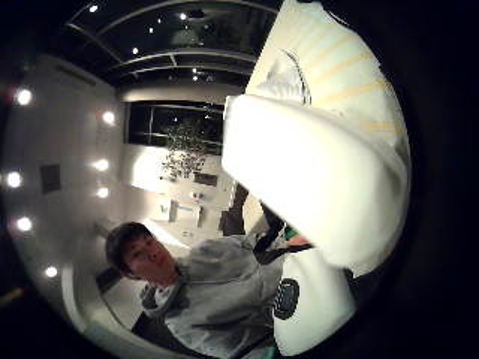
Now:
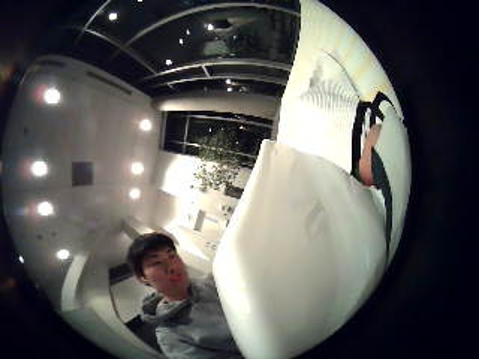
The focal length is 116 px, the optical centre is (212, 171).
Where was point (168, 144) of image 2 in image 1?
[132, 136]
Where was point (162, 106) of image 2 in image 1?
[126, 97]
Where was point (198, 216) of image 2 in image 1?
[171, 207]
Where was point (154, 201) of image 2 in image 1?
[124, 197]
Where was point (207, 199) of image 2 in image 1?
[178, 189]
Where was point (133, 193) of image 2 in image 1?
[103, 192]
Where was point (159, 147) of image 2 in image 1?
[123, 140]
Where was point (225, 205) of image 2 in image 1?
[196, 192]
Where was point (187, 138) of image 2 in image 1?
[153, 128]
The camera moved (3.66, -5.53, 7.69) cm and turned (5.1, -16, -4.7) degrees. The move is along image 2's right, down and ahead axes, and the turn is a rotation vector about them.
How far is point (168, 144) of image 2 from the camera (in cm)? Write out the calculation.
Match in image 1: (132, 136)
Lens distortion: too large to triangulate
Estimated depth ≈ 470.4 cm
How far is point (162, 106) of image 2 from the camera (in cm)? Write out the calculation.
Match in image 1: (126, 97)
Lens distortion: too large to triangulate
Estimated depth ≈ 337.2 cm
